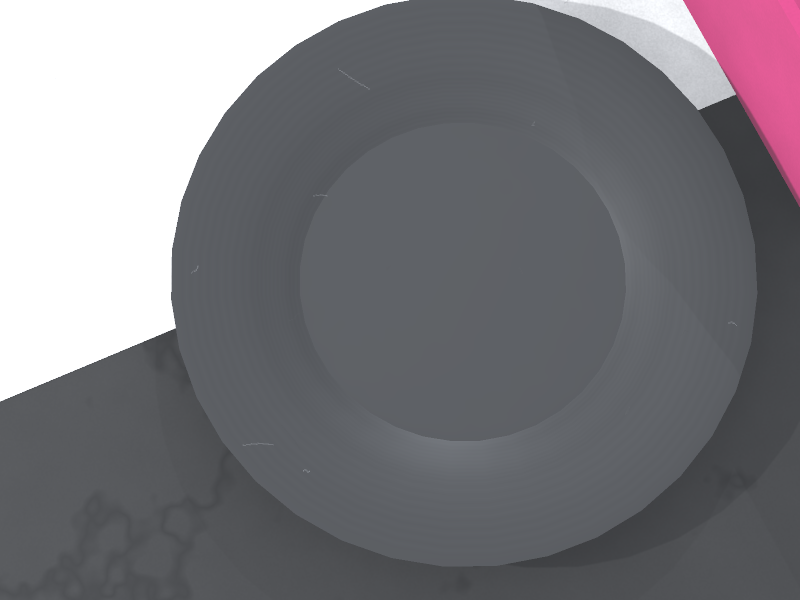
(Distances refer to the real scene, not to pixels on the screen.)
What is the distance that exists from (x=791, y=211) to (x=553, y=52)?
0.092 metres

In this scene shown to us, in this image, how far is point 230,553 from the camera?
0.568 metres

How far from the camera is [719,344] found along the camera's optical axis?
0.568 metres

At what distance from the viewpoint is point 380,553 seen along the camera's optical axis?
0.553m

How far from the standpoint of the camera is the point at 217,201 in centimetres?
57.7

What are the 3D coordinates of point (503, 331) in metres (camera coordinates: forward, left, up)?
(0.578, -0.032, -0.010)

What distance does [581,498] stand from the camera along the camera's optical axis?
1.834ft

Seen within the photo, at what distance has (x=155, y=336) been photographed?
58.2 centimetres

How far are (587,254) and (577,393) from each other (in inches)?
1.75

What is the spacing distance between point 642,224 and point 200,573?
6.90 inches

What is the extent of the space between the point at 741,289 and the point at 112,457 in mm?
202

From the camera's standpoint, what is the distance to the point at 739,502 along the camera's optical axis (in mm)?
572

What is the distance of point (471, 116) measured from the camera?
59.2 centimetres

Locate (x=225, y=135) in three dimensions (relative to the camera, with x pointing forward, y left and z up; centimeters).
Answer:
(58.0, 5.5, 5.2)

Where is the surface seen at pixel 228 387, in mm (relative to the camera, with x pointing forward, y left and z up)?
(565, 52, -27)

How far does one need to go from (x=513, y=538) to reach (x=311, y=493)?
0.062 m

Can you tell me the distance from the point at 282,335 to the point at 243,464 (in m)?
0.043

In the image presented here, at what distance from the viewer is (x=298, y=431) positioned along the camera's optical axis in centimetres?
56.4
